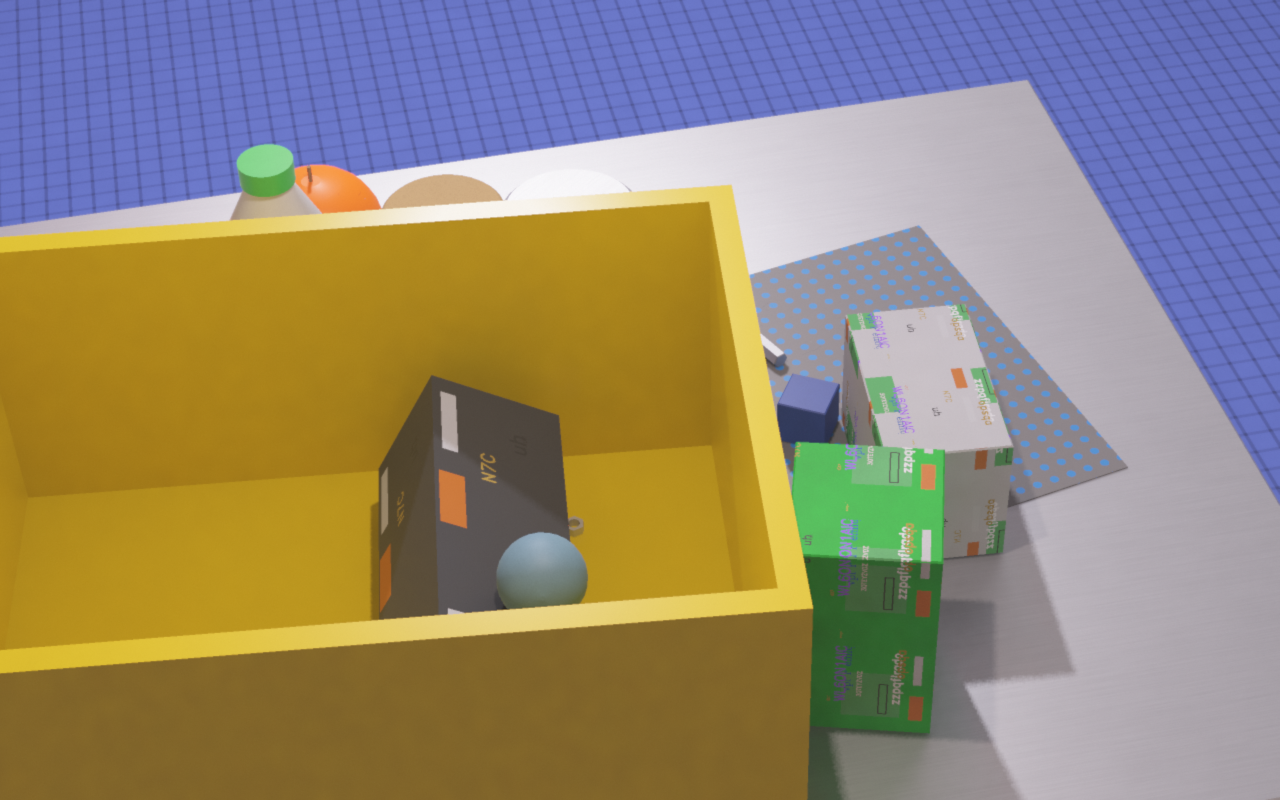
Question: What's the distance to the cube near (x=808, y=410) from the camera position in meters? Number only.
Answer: 1.32

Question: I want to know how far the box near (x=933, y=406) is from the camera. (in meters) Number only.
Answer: 1.25

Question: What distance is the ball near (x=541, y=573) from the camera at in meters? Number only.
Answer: 1.11

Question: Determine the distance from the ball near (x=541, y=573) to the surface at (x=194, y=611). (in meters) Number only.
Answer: 0.24

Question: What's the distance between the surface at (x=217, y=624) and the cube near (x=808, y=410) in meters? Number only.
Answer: 0.34

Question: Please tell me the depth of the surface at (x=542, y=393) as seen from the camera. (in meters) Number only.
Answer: 1.30

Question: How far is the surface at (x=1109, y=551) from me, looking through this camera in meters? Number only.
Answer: 1.27

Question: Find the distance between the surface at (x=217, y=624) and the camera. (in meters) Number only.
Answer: 1.24

